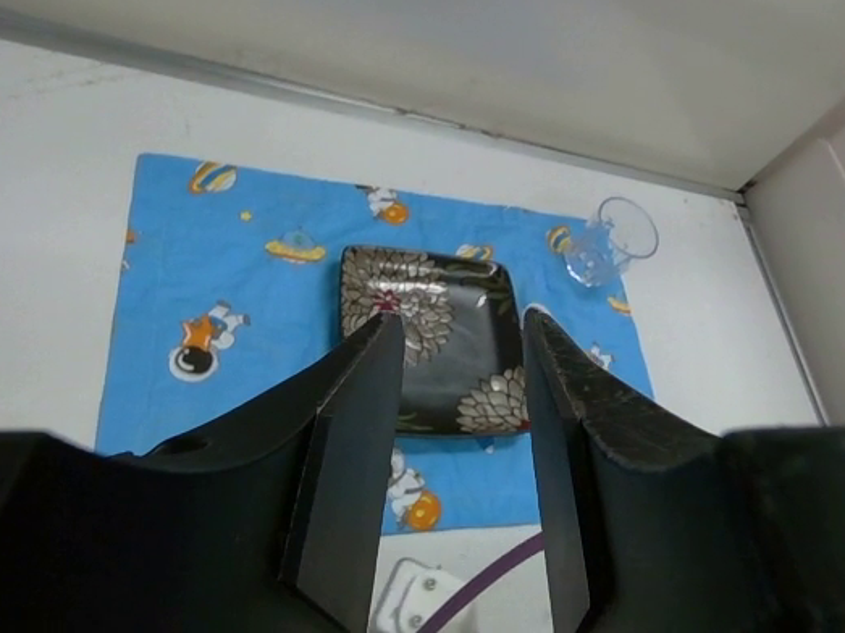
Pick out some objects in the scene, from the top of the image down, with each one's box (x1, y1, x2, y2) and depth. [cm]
1. blue patterned placemat: [97, 155, 651, 533]; 57.6 cm
2. clear glass cup: [562, 197, 659, 287]; 76.6 cm
3. black floral square plate: [341, 245, 528, 436]; 62.1 cm

